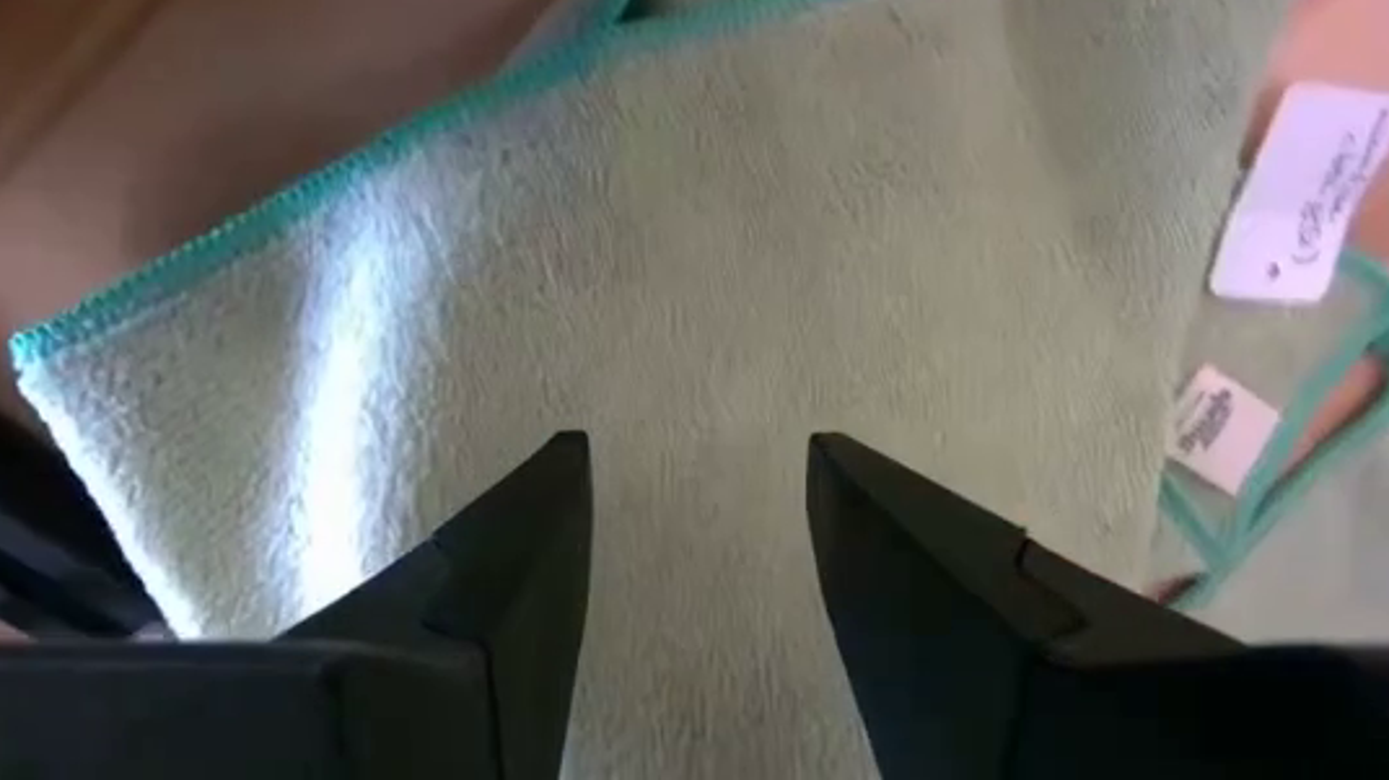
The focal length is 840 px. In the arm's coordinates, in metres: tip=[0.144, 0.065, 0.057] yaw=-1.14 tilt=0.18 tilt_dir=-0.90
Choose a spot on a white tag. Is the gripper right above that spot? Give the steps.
White tag: at (1335, 123)
Going straight down, the gripper lands at: (660, 390)
Gap right in the image: about 0.163 m
Gap up in the image: about 0.037 m
Image right, in the arm's axes = (cos(yaw), sin(yaw)) = (cos(-1.14), sin(-1.14)) = (0.418, -0.909)
Image up, in the arm's axes = (-sin(yaw), cos(yaw)) = (0.909, 0.418)
Move = gap right * image right + gap up * image up = 0.163 * (0.418, -0.909) + 0.037 * (0.909, 0.418) = (0.102, -0.133) m
Goal = tip + move = (0.144, 0.065) + (0.102, -0.133) = (0.246, -0.068) m
Distance to move = sqrt(0.102^2 + (-0.133)^2) = 0.168 m
Lined up (within 0.02 m)? 0.168 >= 0.02, so no
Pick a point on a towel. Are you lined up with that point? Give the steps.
Towel: at (830, 206)
Going straight down, the gripper lands at: (660, 390)
Gap right in the image: about 0.035 m
Gap up in the image: about 0.026 m
Image right, in the arm's axes = (cos(yaw), sin(yaw)) = (cos(-1.14), sin(-1.14)) = (0.418, -0.909)
Image up, in the arm's axes = (-sin(yaw), cos(yaw)) = (0.909, 0.418)
Move = gap right * image right + gap up * image up = 0.035 * (0.418, -0.909) + 0.026 * (0.909, 0.418) = (0.038, -0.021) m
Goal = tip + move = (0.144, 0.065) + (0.038, -0.021) = (0.182, 0.044) m
Distance to move = sqrt(0.038^2 + (-0.021)^2) = 0.043 m
Lined up (within 0.02 m)? 0.043 >= 0.02, so no
